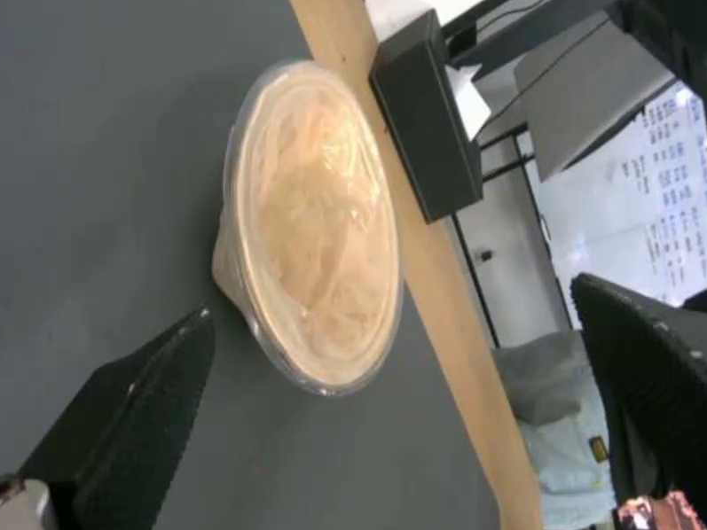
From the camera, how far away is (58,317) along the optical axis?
7.25 inches

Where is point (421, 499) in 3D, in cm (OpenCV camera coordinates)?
(7.2, 18.5, 44.9)

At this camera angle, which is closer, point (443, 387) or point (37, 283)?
point (37, 283)

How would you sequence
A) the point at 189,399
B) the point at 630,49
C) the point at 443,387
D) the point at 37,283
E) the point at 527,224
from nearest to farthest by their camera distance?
the point at 189,399, the point at 37,283, the point at 443,387, the point at 630,49, the point at 527,224

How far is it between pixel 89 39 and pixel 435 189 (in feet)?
1.681

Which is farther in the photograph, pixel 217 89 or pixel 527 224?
pixel 527 224

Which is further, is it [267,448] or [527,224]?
[527,224]

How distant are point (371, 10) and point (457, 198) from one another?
0.263 m

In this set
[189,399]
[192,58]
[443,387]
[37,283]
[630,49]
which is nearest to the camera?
[189,399]

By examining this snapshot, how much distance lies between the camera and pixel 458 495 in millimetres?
545

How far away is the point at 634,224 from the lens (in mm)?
2585

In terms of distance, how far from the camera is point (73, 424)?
78mm

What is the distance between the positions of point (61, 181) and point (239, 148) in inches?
3.23

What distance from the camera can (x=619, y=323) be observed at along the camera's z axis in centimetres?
10.0

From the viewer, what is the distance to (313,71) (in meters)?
0.302

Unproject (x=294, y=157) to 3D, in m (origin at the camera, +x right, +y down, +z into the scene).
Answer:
(-0.042, -0.057, 0.310)

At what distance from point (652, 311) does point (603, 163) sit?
9.414 ft

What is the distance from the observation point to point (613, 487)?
1.066 metres

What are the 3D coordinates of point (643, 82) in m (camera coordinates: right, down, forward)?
(0.899, -0.424, 1.323)

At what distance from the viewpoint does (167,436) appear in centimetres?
9.2

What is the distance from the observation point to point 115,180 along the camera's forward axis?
0.735 feet

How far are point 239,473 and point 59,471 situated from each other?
0.638 ft

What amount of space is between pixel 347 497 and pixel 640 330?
0.283m
